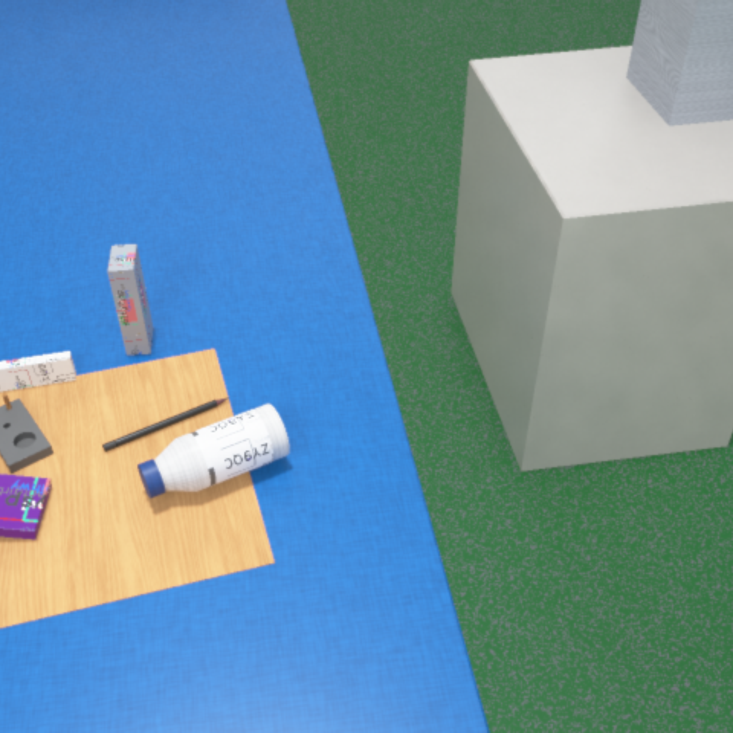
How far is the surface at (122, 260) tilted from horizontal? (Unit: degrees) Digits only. 0
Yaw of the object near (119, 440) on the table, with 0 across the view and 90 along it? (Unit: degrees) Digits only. 32
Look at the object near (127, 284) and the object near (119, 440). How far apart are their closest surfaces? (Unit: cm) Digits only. 9.8
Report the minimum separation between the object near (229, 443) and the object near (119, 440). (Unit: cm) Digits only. 5.0
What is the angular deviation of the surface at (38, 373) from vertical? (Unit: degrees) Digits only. 0
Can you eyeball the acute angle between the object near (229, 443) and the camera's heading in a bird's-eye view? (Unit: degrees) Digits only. 61
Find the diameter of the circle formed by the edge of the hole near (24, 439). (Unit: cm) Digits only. 2.0
